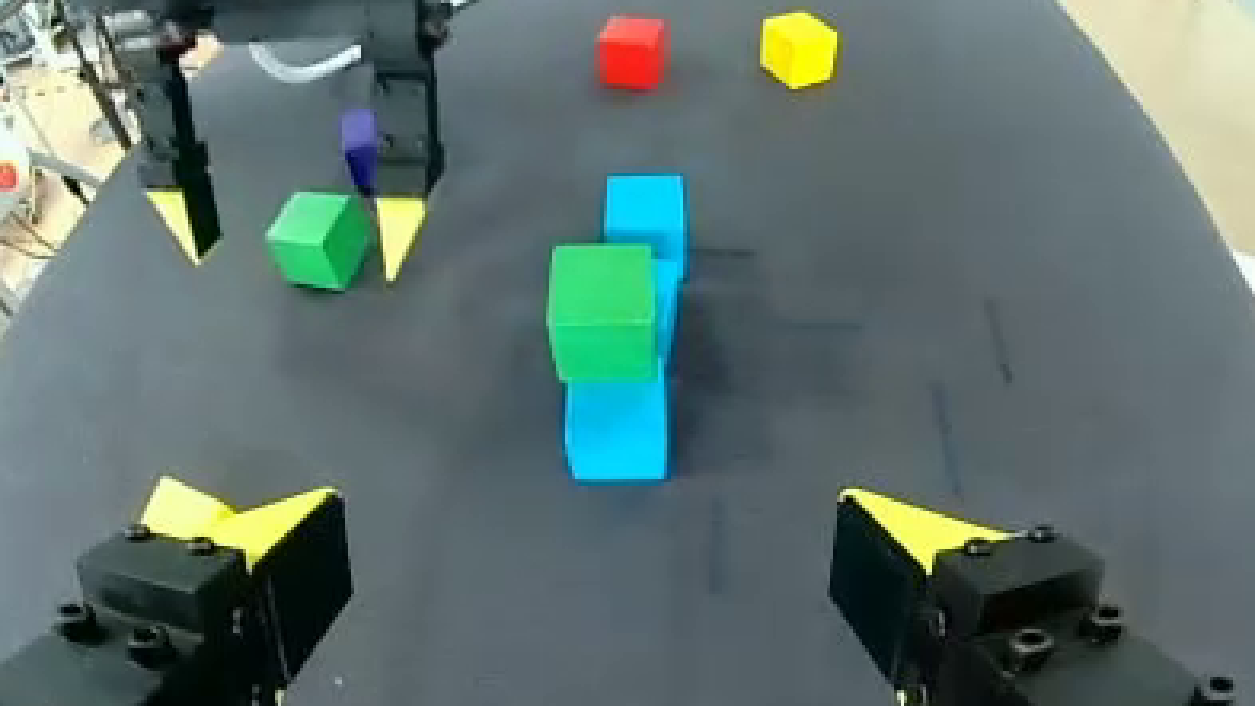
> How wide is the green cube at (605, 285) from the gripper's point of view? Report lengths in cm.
2.9 cm
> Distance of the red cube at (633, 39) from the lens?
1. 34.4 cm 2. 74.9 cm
1
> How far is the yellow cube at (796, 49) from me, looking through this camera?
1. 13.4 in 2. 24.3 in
1
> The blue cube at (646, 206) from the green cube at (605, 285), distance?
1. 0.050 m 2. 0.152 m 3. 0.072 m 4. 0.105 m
3
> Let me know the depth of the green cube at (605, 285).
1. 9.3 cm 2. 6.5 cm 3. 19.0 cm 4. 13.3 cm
3
